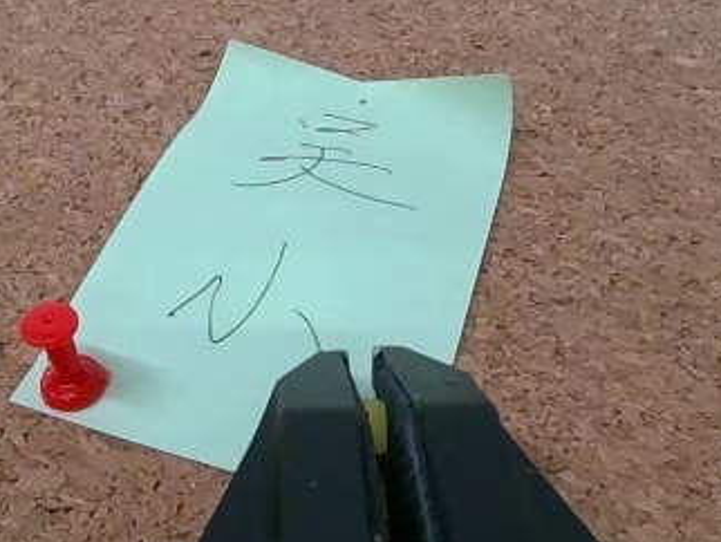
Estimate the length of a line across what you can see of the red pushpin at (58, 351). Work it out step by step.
Actual size ≈ 1.4 cm
Endpoints: (36, 306), (86, 406)
Apparent size = √((86 − 36)² + (406 − 306)²) = 112 px
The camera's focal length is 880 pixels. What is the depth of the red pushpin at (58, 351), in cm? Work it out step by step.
Depth = focal length × actual size ÷ apparent size = 880 × 1.4 ÷ 112 = 11.0 cm
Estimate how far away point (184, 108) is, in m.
0.148
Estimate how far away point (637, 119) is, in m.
0.144
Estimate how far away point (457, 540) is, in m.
0.067
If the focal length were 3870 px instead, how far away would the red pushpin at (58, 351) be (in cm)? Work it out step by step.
Depth = focal length × actual size ÷ apparent size = 3870 × 1.4 ÷ 112 = 48.4 cm
